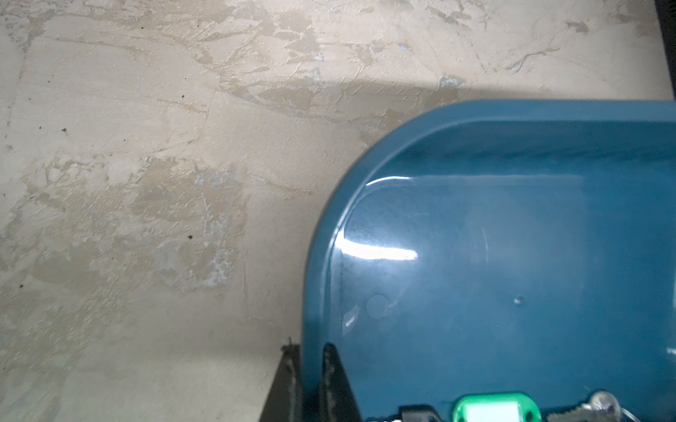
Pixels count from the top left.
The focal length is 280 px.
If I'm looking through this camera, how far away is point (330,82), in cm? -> 21.4 cm
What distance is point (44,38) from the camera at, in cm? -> 18.6 cm
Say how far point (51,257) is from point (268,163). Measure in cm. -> 13.7 cm
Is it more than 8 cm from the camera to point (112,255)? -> yes
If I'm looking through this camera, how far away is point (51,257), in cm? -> 14.7 cm
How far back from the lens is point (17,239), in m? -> 0.146 m
